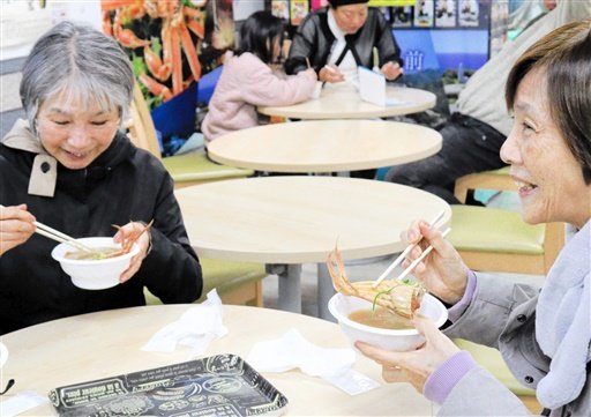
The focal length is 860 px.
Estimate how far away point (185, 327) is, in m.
1.827
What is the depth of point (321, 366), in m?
1.689
